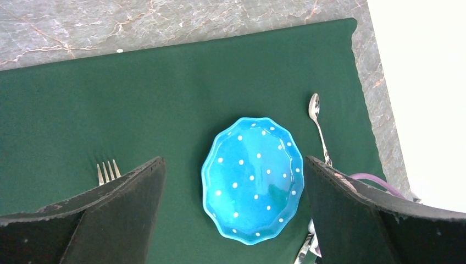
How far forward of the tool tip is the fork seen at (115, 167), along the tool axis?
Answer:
6.8cm
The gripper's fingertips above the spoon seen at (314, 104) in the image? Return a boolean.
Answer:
False
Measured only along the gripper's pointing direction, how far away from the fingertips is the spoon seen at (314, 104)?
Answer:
26.1cm
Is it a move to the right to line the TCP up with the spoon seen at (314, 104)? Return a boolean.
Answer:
True
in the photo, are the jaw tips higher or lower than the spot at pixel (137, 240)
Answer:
Higher
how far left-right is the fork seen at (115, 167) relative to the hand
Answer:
Left 14.2cm
